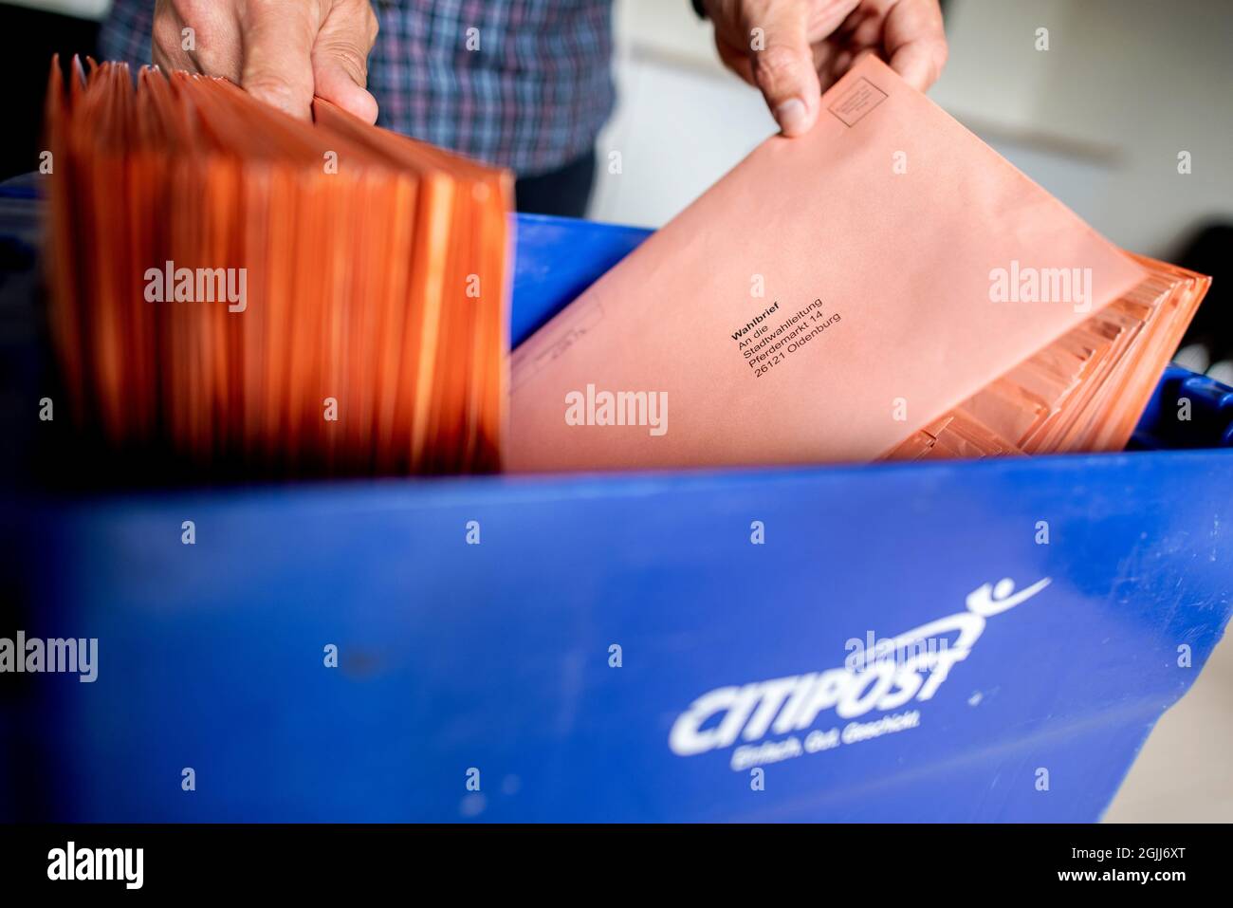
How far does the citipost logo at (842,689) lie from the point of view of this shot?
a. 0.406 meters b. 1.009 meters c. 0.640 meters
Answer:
a
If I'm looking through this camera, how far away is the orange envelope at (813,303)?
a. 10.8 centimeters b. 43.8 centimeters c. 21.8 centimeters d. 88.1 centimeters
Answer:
b
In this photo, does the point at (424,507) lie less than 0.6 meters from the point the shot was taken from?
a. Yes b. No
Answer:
a
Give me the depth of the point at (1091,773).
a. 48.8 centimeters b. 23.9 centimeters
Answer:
a
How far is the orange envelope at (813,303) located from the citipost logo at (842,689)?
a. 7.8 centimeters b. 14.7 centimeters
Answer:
b
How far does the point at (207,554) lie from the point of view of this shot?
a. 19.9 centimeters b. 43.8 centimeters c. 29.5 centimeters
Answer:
c
